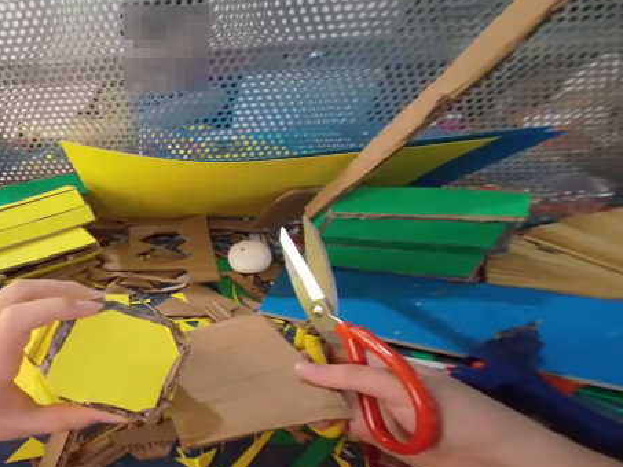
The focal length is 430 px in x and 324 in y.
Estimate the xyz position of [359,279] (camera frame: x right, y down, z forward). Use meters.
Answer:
(0.051, 0.070, 0.562)

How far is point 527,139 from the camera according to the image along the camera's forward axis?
20.82 inches

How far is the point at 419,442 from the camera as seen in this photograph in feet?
0.885

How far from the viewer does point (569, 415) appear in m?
0.392

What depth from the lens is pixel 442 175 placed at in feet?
2.003

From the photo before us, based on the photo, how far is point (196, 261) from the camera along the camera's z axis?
53.5cm

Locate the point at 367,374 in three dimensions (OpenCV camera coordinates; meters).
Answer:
(0.035, 0.111, 0.286)

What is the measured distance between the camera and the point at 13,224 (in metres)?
0.413

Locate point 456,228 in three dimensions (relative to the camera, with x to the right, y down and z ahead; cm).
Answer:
(12.1, 0.0, 52.3)

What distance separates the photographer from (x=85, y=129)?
810 mm

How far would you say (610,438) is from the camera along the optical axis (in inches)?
15.16

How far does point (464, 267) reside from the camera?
1.860 feet
